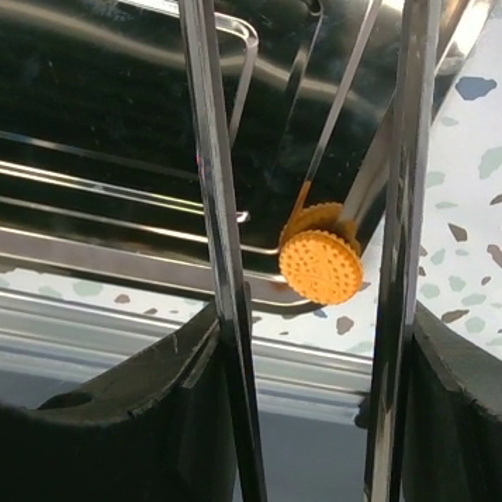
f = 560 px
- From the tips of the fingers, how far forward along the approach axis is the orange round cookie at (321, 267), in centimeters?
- Around 10.0cm
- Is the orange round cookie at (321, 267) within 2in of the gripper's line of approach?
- No
